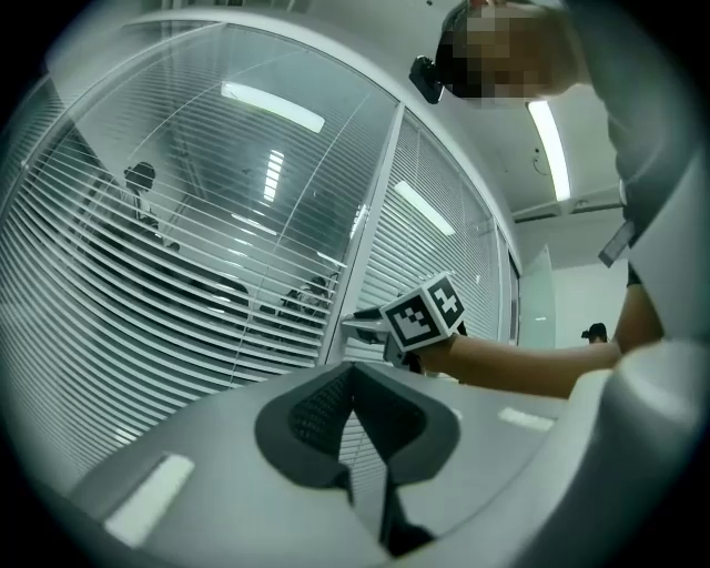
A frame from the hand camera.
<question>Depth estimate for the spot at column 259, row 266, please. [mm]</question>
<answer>Looks like 288 mm.</answer>
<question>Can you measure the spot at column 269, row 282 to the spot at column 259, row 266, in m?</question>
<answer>~0.035 m</answer>
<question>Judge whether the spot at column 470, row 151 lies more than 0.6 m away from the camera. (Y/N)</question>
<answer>Y</answer>
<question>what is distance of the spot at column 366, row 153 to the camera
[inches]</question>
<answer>19.0 in from the camera.</answer>
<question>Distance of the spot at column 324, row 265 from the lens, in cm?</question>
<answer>35.7 cm.</answer>
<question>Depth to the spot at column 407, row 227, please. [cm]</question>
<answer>53.2 cm, roughly.</answer>
